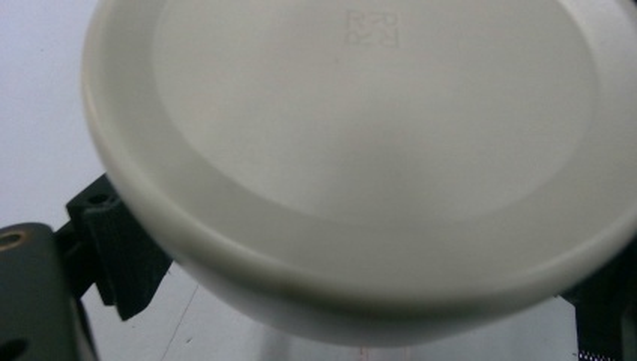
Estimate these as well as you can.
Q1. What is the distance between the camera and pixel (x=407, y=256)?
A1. In this image, the depth of pixel (x=407, y=256) is roughly 6.2 centimetres.

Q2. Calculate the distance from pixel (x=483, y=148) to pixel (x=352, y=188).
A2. The real-world distance between pixel (x=483, y=148) and pixel (x=352, y=188) is approximately 3.2 centimetres.

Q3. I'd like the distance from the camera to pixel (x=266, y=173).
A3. From the lens, pixel (x=266, y=173) is about 6.9 centimetres away.

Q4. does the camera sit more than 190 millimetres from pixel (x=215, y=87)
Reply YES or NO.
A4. NO

